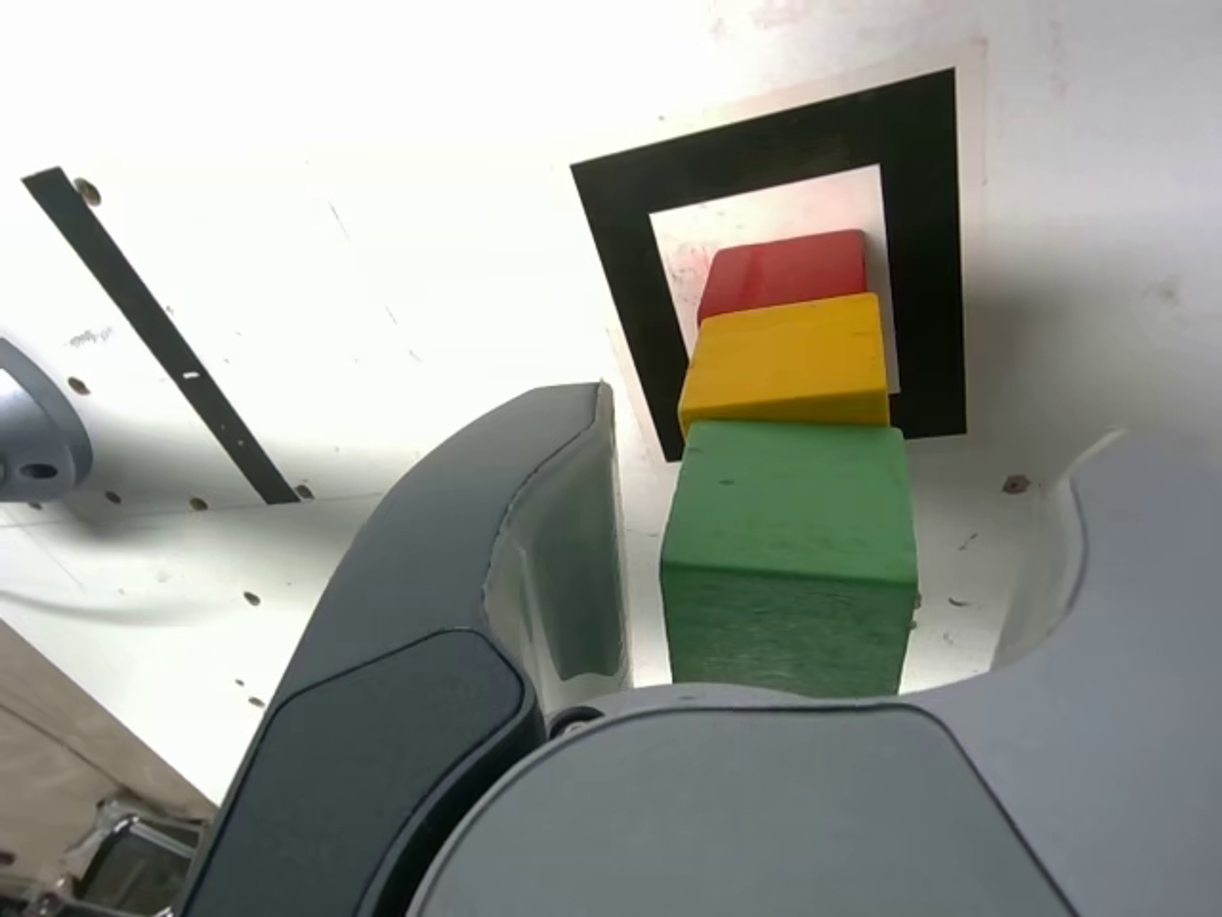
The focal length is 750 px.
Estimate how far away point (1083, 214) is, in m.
0.183
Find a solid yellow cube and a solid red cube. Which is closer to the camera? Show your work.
Solid yellow cube: pixel (774, 358), depth ≈ 14.5 cm
Solid red cube: pixel (804, 268), depth ≈ 18.7 cm
Comparison: 14.5 < 18.7
Answer: solid yellow cube
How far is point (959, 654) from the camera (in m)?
0.294
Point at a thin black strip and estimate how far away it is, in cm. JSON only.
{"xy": [48, 186], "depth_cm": 25.1}
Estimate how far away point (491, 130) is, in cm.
20.4
